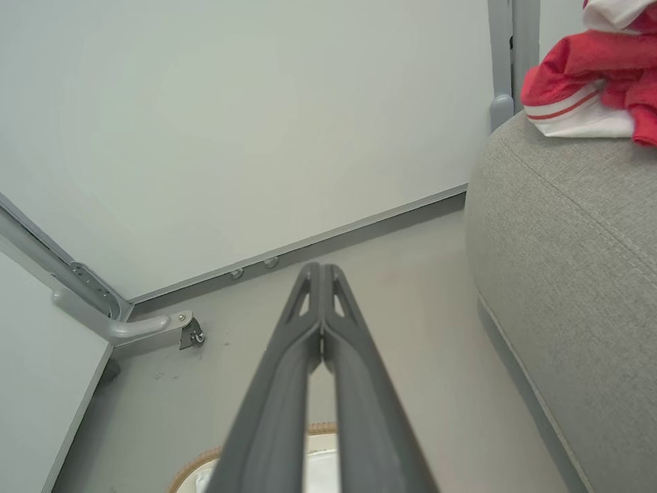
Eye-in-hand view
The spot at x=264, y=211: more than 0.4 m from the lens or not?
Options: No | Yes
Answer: Yes
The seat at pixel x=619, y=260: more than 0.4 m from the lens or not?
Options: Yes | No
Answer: No
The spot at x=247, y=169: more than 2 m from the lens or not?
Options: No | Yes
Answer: No
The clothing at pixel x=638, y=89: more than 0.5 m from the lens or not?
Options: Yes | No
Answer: No
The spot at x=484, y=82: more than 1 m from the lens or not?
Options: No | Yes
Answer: No
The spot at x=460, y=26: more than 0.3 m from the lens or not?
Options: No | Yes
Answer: Yes
